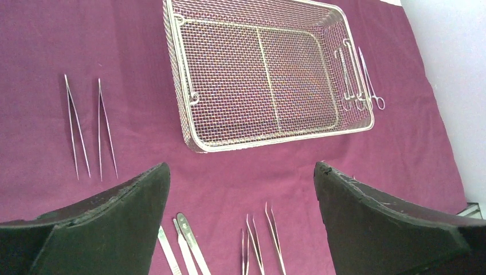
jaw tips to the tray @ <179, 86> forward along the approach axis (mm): 180
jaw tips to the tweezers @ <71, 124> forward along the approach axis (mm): 125
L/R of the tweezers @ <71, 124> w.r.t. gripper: left
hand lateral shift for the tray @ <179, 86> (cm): left 8.4
